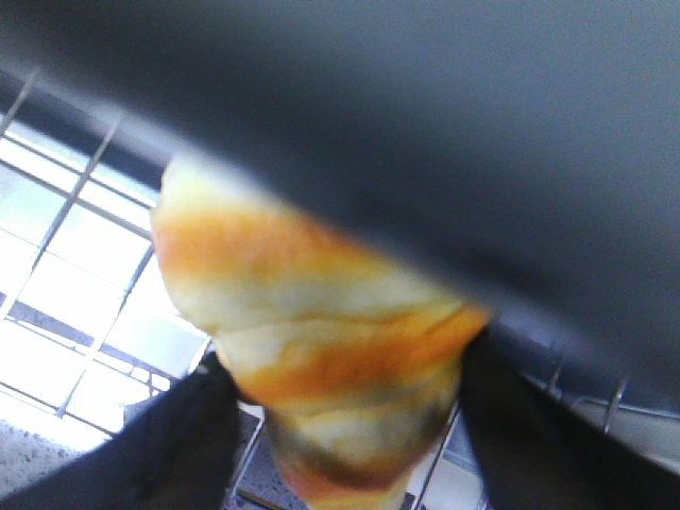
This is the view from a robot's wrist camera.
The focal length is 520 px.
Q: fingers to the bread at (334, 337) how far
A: 0.040 m
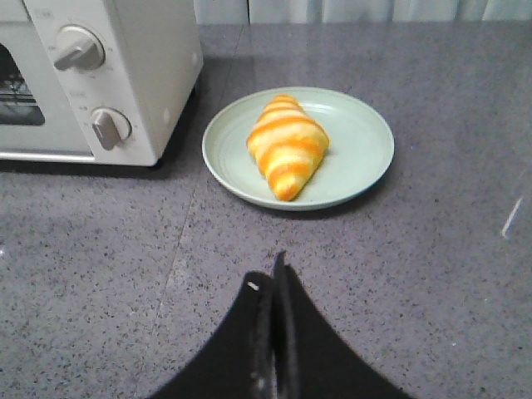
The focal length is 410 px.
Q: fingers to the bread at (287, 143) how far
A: 0.287 m
